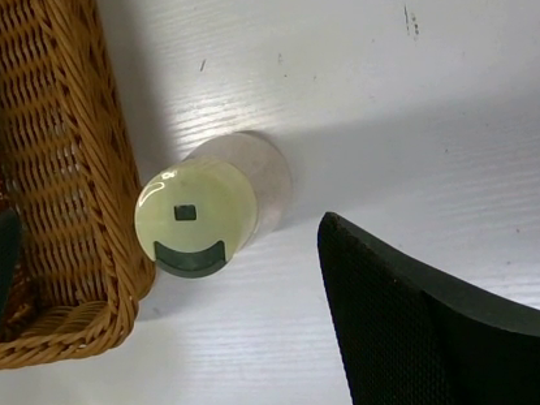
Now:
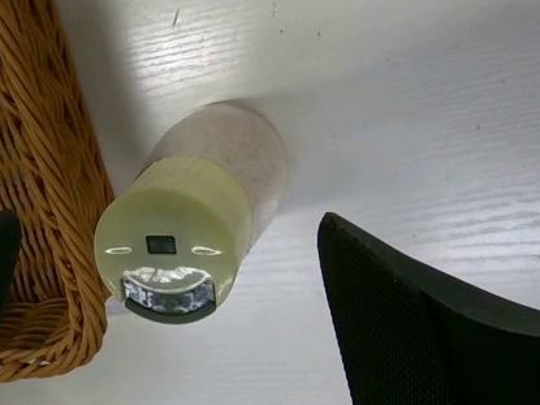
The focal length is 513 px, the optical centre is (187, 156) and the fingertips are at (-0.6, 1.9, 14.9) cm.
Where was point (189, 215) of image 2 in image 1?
[208, 189]
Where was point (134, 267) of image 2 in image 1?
[164, 233]
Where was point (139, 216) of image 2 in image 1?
[169, 190]
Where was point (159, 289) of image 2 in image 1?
[182, 250]
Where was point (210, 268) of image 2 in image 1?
[222, 234]
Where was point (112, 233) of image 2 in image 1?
[149, 205]
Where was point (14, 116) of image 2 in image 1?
[75, 133]
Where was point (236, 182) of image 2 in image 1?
[246, 180]
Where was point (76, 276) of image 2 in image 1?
[115, 265]
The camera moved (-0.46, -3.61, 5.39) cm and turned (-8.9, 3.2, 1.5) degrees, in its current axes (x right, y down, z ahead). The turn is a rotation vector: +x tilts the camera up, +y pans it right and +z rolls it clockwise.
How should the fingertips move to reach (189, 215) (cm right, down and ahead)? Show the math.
Same point in image 1: (208, 189)
Lens distortion: small
Corrected for the turn = (208, 189) rotated by (8.9, -3.2, -1.5) degrees = (179, 109)
Disparity in y = 109 - 215 = -106 px
Pixels from centre = 109 - 156 = -47 px
Depth = (focal length * move down - pixels from centre * move ahead) / disparity = (513 * (-3.61) - (-47) * 5.39) / (-106) = (-1851.93 - (-253.33)) / (-106) = -1598.6 / (-106) = 15.1 cm
Right of the camera = (x - centre x) * depth / focal length = (189 - 187) * 15.1 / 513 = 0.1 cm
Down from the camera = (y - centre y) * depth / focal length = (215 - 156) * 15.1 / 513 = 1.7 cm
From the fingertips = (right, down, depth) - fingertips = (0.1, 1.7, 15.1) - (-0.6, 1.9, 14.9) = (0.7, -0.2, 0.2) cm
Between the fingers? yes
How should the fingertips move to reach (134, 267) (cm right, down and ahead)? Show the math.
Same point in image 1: (164, 233)
Lens distortion: small
Corrected for the turn = (164, 233) rotated by (8.9, -3.2, -1.5) degrees = (137, 154)
Disparity in y = 154 - 267 = -113 px
Pixels from centre = 154 - 156 = -2 px
Depth = (focal length * move down - pixels from centre * move ahead) / disparity = (513 * (-3.61) - (-2) * 5.39) / (-113) = (-1851.93 - (-10.78)) / (-113) = -1841.15 / (-113) = 16.3 cm
Right of the camera = (x - centre x) * depth / focal length = (134 - 187) * 16.3 / 513 = -1.7 cm
Down from the camera = (y - centre y) * depth / focal length = (267 - 156) * 16.3 / 513 = 3.5 cm
From the fingertips = (right, down, depth) - fingertips = (-1.7, 3.5, 16.3) - (-0.6, 1.9, 14.9) = (-1.1, 1.6, 1.4) cm
Between the fingers? no
